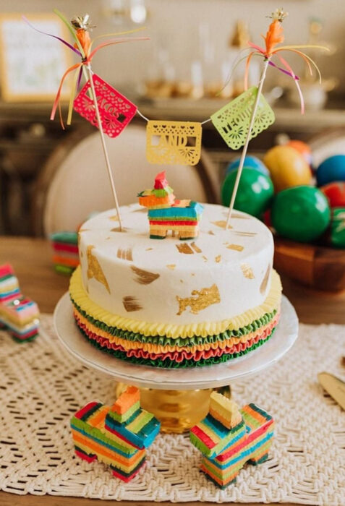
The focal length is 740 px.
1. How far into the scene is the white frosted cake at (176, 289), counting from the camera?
It's 72.8 cm away.
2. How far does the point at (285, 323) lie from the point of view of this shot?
It's about 83.5 cm away.
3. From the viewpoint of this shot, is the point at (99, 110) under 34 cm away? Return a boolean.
false
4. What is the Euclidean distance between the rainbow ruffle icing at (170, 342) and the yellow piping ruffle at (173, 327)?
Just about 1.5 cm.
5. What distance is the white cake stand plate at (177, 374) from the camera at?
Roughly 73.2 cm.
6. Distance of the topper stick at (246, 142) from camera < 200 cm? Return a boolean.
true
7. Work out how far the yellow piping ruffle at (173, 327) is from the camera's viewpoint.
About 73.5 cm from the camera.
